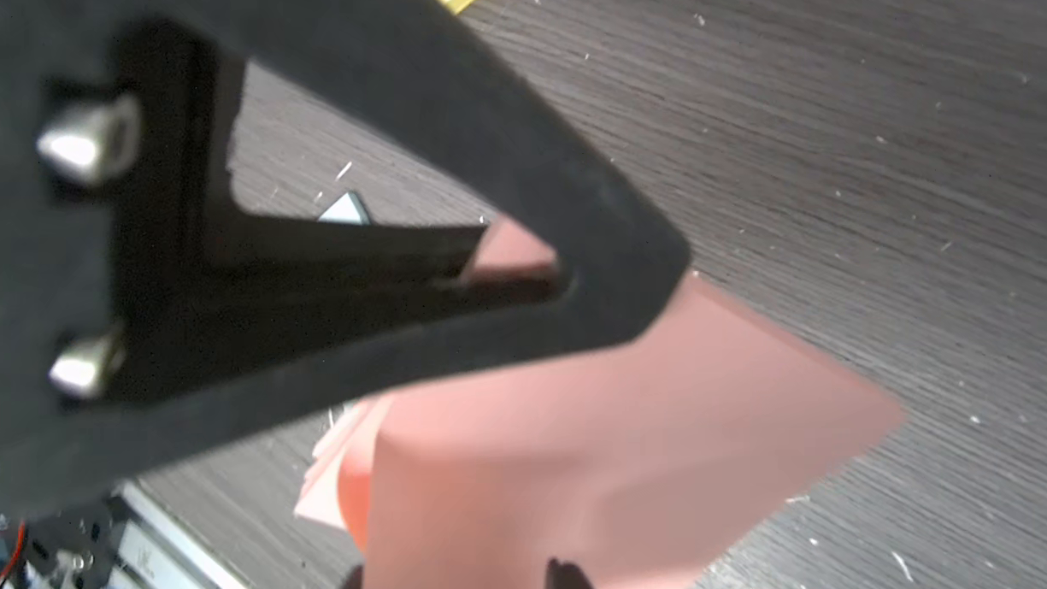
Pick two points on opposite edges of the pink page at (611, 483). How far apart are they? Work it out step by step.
Physical span ~ 8.4 cm
Edges: (364, 579), (871, 384)
Apparent span = sqrt((871 - 364)**2 + (579 - 384)**2) = 543 px
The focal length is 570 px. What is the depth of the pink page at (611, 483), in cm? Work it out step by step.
Distance from the camera = focal length * physical span / apparent span = 570 * 8.4 / 543 = 8.8 cm
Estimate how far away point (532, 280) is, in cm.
7.2
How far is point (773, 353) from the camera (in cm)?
8.6
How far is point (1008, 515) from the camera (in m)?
0.176
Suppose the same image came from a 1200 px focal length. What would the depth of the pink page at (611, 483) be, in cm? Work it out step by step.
Distance from the camera = focal length * physical span / apparent span = 1200 * 8.4 / 543 = 18.6 cm
